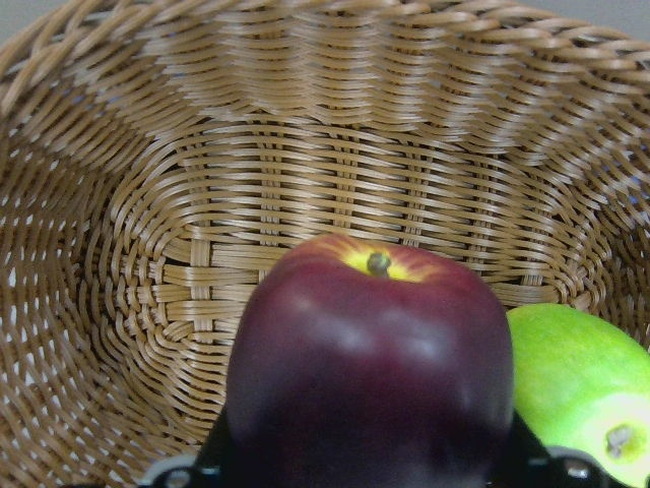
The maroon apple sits 0.052 m from the gripper's fingertips.
